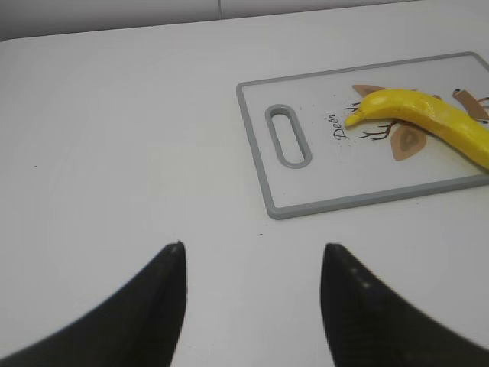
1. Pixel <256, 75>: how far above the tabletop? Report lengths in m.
0.000 meters.
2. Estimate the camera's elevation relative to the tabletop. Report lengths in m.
0.342 meters.
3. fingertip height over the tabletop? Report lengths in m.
0.228 meters.
